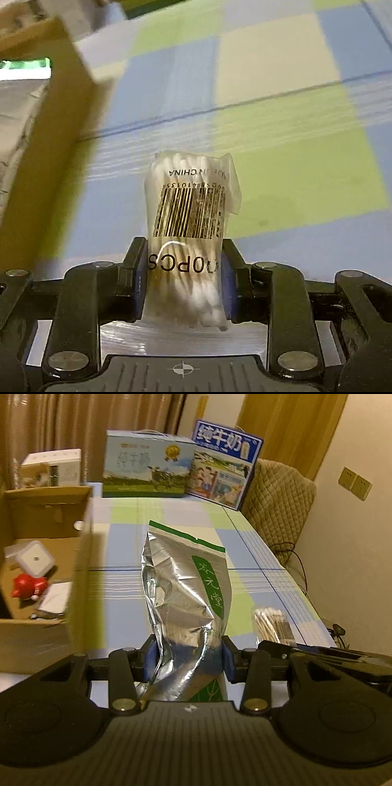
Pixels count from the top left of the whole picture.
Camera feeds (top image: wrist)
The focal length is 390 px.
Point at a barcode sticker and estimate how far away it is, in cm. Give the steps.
Pixel: (191, 211)
Edge pixels: (157, 209), (223, 211)
Span in pixels = √((223 − 157)² + (211 − 209)²) = 66 px
Physical span ≈ 2.3 cm
Depth = focal length × physical span / span in pixels = 390 × 2.3 / 66 = 13.6 cm
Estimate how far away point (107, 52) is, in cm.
64.2
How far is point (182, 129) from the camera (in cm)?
43.2
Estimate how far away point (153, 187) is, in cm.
14.2
